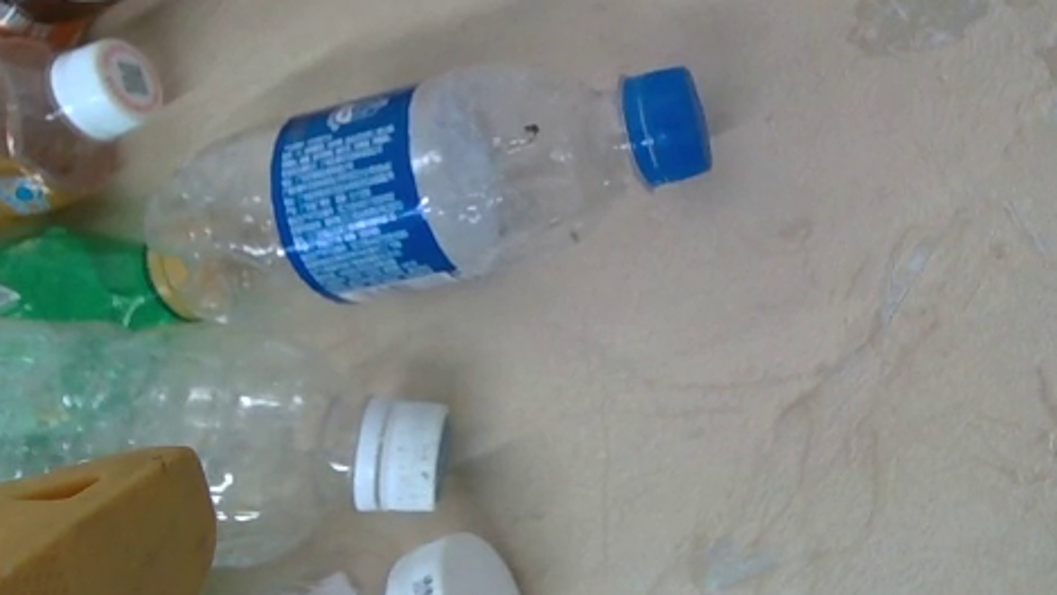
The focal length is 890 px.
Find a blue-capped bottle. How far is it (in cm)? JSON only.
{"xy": [456, 176], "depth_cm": 22.5}
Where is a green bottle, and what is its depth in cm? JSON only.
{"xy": [59, 273], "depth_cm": 28.2}
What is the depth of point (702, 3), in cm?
27.2
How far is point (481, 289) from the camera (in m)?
0.275
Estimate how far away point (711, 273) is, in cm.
25.7
